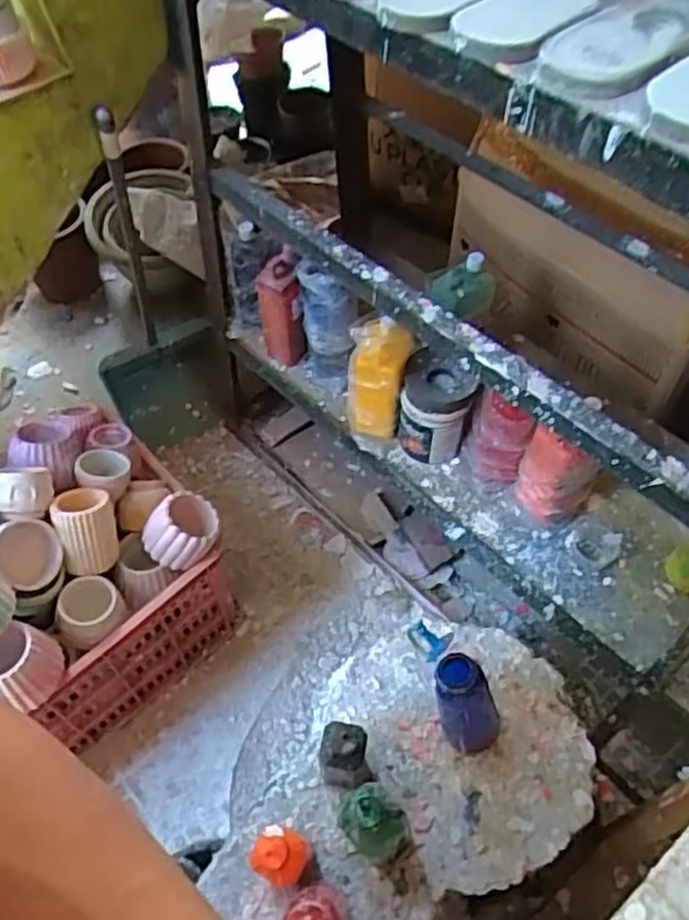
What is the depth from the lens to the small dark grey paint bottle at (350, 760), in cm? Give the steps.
Opposite edges: (346, 723), (346, 790)
True span across the line of sight ~ 7.9 cm
Apparent span = 790 - 723 = 67 px
Focal length ~ 730 px
Depth = focal length * true span / apparent span = 730 * 7.9 / 67 = 86.1 cm
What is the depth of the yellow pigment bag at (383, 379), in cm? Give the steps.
Opposite edges: (387, 317), (361, 435)
True span across the line of sight ~ 19.7 cm
Apparent span = sqrt((387 - 361)**2 + (435 - 317)**2) = 121 px
Depth = focal length * true span / apparent span = 730 * 19.7 / 121 = 118.9 cm
